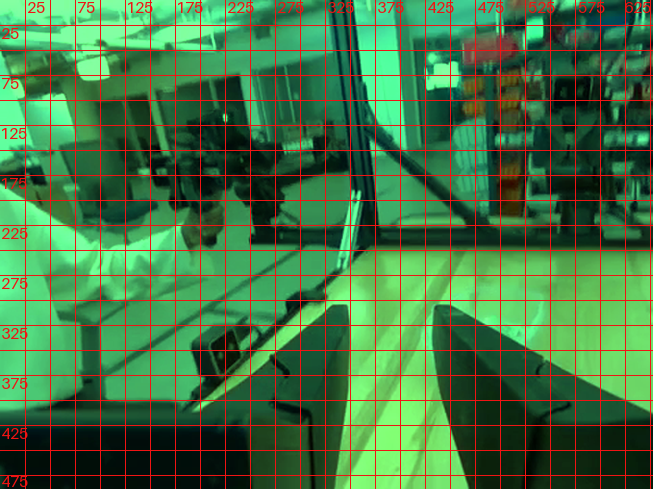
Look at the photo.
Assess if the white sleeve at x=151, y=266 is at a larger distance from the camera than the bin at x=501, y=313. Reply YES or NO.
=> YES.
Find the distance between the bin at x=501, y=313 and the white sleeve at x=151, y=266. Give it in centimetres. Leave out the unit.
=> 52.6
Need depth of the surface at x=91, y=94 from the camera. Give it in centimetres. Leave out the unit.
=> 485.4
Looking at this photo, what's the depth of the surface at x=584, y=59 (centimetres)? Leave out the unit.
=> 53.1
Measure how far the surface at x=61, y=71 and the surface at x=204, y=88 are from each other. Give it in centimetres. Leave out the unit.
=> 150.1
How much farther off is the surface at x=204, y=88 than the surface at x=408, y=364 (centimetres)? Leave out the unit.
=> 438.2
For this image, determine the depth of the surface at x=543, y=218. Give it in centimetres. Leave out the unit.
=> 74.9
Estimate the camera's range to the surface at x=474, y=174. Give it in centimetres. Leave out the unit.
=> 257.0
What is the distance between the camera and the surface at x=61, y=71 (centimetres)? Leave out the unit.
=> 478.3
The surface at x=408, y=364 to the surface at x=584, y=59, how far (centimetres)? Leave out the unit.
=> 43.3
